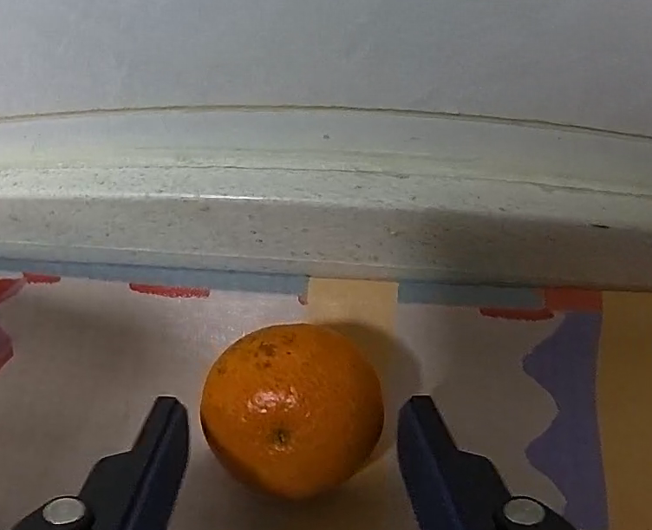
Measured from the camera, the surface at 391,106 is 130 millimetres away.
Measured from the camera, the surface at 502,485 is 87 millimetres away.
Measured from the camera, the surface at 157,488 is 88 millimetres away.
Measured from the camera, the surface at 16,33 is 119 millimetres away.
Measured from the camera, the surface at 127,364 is 148 millimetres away.
